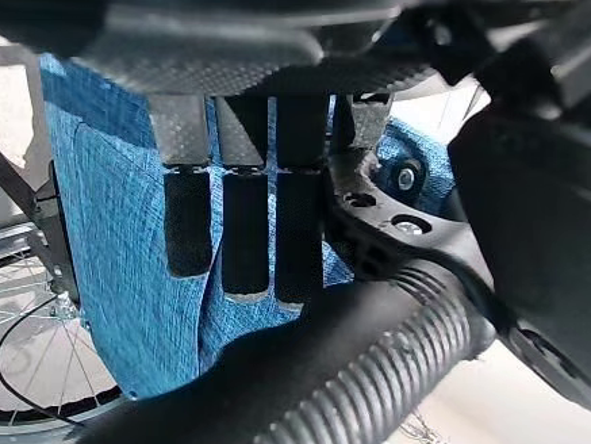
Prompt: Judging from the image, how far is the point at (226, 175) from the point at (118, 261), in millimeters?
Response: ~205 mm

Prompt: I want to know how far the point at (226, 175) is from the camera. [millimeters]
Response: ~126 mm

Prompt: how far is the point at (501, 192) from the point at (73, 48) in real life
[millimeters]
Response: ~67 mm

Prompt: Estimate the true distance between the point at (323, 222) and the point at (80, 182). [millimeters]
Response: ~247 mm

